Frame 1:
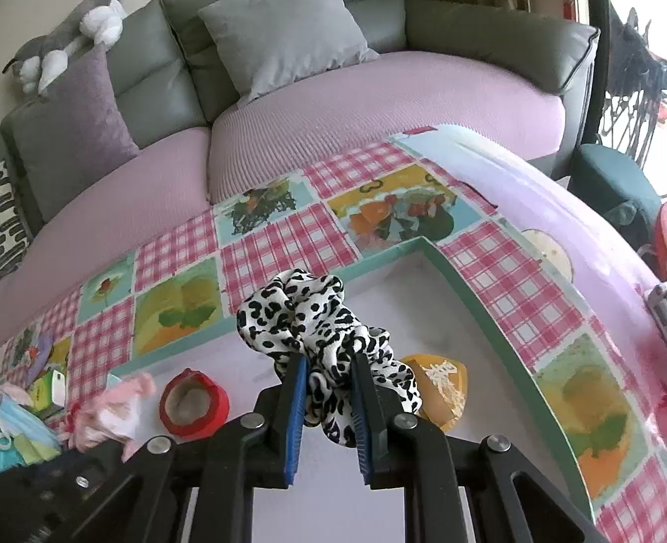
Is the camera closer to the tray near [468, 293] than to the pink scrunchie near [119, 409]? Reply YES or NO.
NO
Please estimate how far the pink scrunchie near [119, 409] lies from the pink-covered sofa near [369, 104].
55 centimetres
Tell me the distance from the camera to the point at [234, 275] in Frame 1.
29 centimetres
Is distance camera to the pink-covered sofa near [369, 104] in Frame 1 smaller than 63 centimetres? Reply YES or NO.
YES
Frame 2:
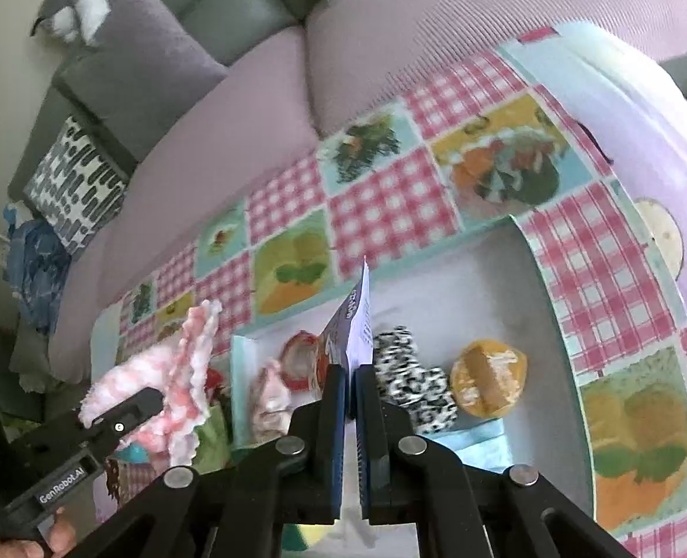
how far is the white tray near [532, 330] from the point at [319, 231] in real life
24 centimetres
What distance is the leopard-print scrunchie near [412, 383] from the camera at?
22 centimetres
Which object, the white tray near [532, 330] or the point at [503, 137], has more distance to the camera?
the point at [503, 137]
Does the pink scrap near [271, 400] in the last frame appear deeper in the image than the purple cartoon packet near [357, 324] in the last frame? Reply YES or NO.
YES
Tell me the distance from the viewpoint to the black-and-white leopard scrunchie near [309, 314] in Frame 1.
13 centimetres
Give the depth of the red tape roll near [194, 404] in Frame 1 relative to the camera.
20 centimetres
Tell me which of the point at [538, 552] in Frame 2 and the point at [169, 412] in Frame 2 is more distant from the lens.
the point at [169, 412] in Frame 2
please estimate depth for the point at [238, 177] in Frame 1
44 centimetres
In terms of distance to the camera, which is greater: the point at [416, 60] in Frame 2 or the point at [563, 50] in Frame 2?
the point at [416, 60] in Frame 2
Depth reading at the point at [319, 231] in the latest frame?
38 centimetres
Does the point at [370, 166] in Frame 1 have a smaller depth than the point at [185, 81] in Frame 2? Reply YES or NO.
YES
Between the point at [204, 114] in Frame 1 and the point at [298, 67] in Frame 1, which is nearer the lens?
the point at [298, 67] in Frame 1
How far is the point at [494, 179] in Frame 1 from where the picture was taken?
28 centimetres
